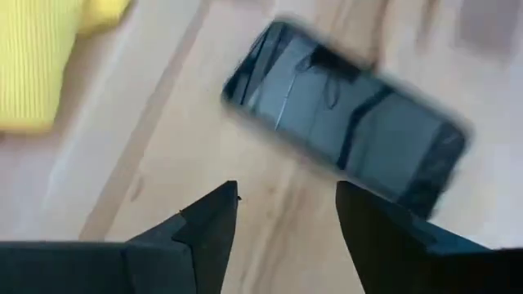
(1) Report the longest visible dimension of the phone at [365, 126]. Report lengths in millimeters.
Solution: 153 millimeters.
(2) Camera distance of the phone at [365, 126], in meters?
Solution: 0.168 meters.
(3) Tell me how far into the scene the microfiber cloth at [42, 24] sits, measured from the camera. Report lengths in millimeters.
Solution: 149 millimeters.
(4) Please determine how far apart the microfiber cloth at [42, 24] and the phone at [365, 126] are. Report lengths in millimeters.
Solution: 200 millimeters.
